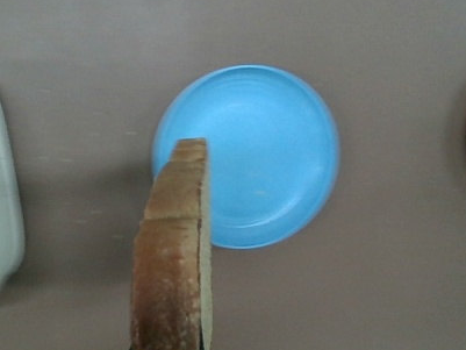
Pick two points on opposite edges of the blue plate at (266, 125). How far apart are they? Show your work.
True span ≈ 20.2 cm
Edges: (192, 84), (310, 220)
Apparent span = √((310 - 192)² + (220 - 84)²) = 180 px
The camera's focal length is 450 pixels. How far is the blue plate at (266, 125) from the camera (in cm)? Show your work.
Depth = focal length · true span / apparent span = 450 · 20.2 / 180 = 50.5 cm
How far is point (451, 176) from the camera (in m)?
0.553
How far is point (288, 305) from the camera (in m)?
0.549
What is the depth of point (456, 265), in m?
0.578
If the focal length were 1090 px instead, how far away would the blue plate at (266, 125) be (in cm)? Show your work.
Depth = focal length · true span / apparent span = 1090 · 20.2 / 180 = 122.3 cm
